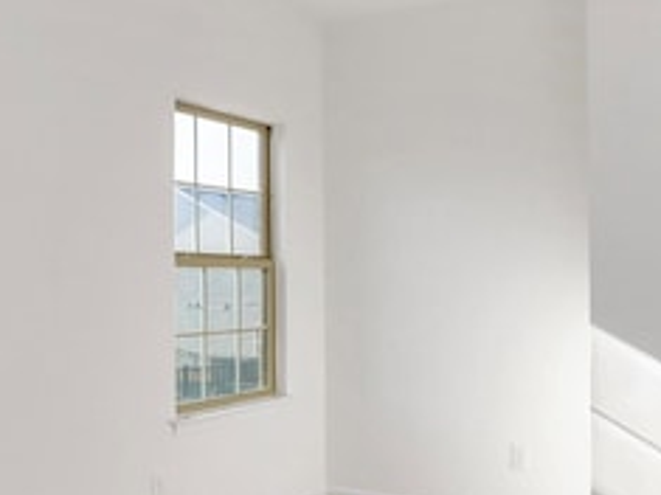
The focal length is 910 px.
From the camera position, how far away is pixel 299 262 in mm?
5148

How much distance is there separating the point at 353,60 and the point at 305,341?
1638mm

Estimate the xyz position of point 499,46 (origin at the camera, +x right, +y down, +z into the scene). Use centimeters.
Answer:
(90, -105, 484)

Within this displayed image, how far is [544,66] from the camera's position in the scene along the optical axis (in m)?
4.70

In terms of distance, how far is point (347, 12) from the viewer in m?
5.18

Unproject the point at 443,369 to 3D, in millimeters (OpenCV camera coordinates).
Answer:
(622, 678, 4947)

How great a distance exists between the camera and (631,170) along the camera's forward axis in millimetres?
3594

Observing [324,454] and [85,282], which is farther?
[324,454]

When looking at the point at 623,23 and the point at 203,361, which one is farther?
the point at 203,361

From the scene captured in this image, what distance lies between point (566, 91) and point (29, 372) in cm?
290

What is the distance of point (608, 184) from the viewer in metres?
3.64

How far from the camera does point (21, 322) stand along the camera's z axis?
3456 millimetres

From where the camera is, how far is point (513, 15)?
15.7ft

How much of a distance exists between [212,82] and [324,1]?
0.89 meters

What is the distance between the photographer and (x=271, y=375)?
5.03 meters

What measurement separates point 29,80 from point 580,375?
290 centimetres

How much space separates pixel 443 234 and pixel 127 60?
1922 mm

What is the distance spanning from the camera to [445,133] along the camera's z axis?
16.4 feet

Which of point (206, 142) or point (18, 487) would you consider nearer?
point (18, 487)

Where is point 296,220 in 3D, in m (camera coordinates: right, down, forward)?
(-0.18, -0.14, 5.15)

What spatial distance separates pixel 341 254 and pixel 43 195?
6.88 ft
